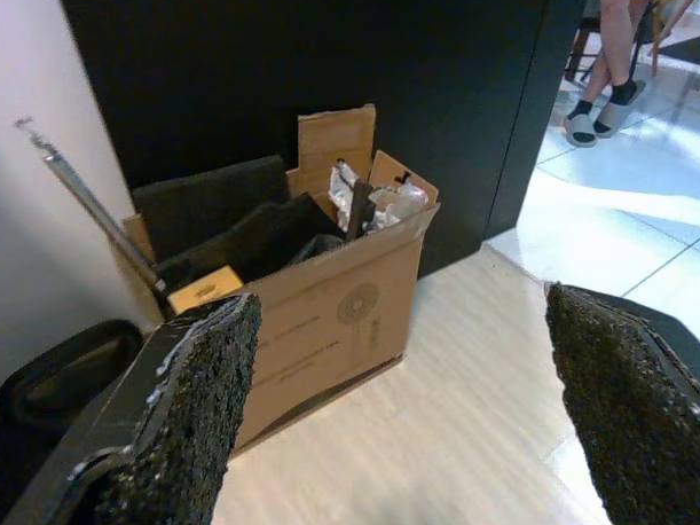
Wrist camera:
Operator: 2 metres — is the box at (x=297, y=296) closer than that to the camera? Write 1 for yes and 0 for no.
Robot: 1
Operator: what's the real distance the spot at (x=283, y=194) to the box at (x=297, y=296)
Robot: about 174 millimetres
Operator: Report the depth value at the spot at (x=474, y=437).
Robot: about 844 millimetres
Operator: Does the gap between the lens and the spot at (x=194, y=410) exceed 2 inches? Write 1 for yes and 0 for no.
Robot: 1
